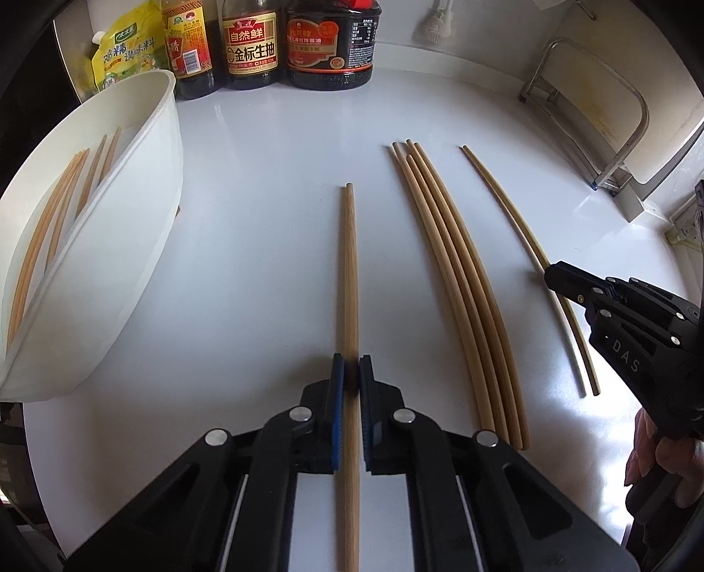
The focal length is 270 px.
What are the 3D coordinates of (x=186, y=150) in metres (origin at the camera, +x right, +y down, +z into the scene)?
(-0.147, -0.128, 0.182)

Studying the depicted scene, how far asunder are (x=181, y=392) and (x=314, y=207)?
0.14m

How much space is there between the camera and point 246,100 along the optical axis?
0.712 feet

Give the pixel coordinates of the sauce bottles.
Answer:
(251, 44)

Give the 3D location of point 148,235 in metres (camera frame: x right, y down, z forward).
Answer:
(-0.107, -0.031, 0.110)

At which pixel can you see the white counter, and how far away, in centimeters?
(264, 229), 15.5 centimeters

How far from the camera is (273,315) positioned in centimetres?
13.6

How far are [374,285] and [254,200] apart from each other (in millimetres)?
97

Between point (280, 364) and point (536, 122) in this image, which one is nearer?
point (280, 364)

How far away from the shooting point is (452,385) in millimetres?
130

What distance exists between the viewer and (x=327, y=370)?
0.13 m

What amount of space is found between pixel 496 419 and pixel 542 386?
0.04 m

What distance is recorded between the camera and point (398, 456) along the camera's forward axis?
63 millimetres

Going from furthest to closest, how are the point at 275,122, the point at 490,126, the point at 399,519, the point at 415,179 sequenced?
the point at 490,126, the point at 275,122, the point at 415,179, the point at 399,519

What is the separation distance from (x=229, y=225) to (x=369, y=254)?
9.0 centimetres

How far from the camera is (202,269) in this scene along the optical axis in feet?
0.46

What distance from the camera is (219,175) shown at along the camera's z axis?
6.71 inches

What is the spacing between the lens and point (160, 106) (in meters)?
0.08

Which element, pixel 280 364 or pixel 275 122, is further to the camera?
pixel 275 122

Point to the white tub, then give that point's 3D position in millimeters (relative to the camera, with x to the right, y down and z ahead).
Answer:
[145,185], at (-98, -52, 93)
